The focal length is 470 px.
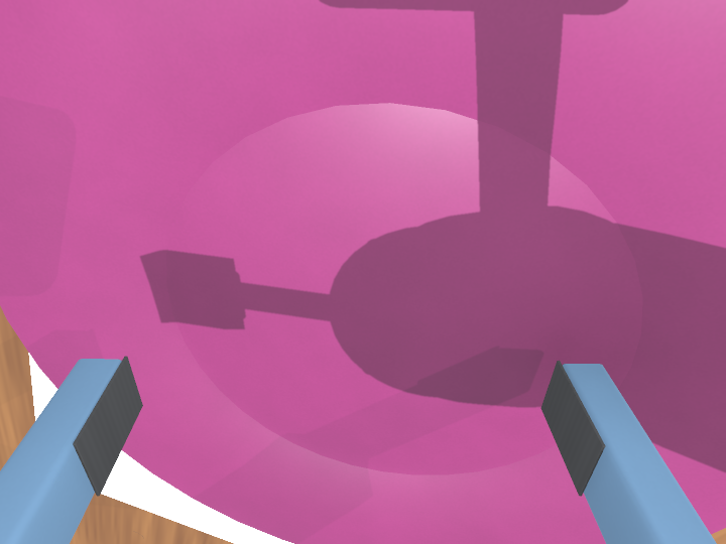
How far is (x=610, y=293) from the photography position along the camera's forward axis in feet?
0.395

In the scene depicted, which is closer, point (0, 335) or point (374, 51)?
point (374, 51)

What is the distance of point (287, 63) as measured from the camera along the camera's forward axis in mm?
99

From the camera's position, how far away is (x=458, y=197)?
0.113 m

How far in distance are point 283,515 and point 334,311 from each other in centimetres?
10.9

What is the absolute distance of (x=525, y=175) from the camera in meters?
0.107

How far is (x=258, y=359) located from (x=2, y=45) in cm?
10.6

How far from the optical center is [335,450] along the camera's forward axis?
181 mm

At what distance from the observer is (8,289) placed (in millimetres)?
144

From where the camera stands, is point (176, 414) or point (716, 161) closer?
point (716, 161)

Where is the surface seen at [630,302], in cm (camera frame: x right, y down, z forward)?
(6.9, 0.8, 12.1)

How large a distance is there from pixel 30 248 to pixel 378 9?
0.117 metres

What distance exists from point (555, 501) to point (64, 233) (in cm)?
17.9

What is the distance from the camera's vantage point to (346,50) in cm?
9.5

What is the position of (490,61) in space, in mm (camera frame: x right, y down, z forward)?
(25, -41, 92)

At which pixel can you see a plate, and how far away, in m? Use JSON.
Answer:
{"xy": [374, 245], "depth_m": 0.125}

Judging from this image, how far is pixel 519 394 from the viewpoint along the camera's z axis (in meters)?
0.146

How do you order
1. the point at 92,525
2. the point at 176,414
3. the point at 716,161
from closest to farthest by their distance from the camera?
the point at 716,161 < the point at 176,414 < the point at 92,525
